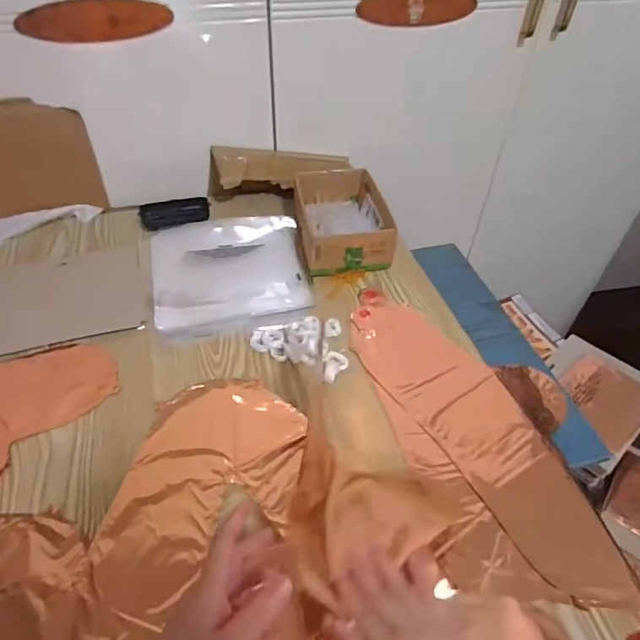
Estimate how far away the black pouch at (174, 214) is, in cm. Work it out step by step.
Opposite edges: (140, 219), (209, 208)
True span: about 11.2 cm
Span in the image = sqrt((209 - 140)^2 + (219 - 208)^2) = 70 px
Focal length: about 480 px
Depth = focal length * true span / span in the image = 480 * 11.2 / 70 = 76.8 cm
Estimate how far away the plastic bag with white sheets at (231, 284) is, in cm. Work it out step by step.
Opposite edges: (152, 284), (309, 284)
True span: about 22.8 cm
Span in the image = 309 - 152 = 157 px
Depth = focal length * true span / span in the image = 480 * 22.8 / 157 = 69.7 cm
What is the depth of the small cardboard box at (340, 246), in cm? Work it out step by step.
Opposite edges: (344, 169), (344, 273)
True span: about 15.9 cm
Span in the image = 273 - 169 = 104 px
Depth = focal length * true span / span in the image = 480 * 15.9 / 104 = 73.4 cm
